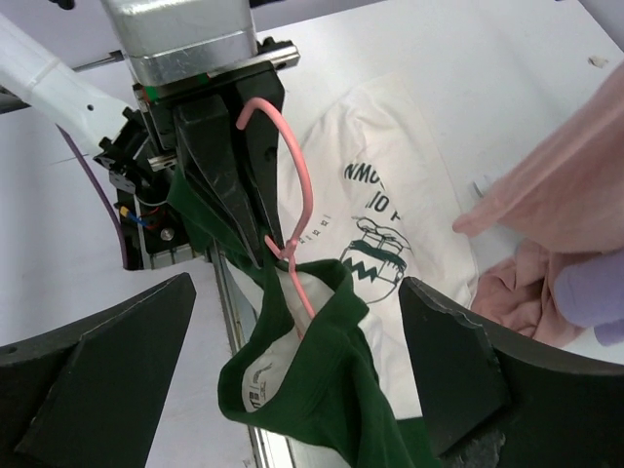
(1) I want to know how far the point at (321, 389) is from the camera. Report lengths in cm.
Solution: ~22.7 cm.
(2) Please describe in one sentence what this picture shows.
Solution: Seen from a wrist or gripper camera, robotic equipment with black fingers is positioned at a thin pink hanger and a dark green garment above a white surface, with a white printed fabric and pink and lavender items nearby.
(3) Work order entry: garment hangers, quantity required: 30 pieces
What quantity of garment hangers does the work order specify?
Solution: The work order specifies 30 pieces.
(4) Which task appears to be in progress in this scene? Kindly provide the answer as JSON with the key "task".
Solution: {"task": "placing a garment on a hanger or removing it from one"}
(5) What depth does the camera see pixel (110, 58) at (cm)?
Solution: ~69.2 cm.
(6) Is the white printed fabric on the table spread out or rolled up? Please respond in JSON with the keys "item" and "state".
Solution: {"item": "white printed fabric", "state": "spread out"}
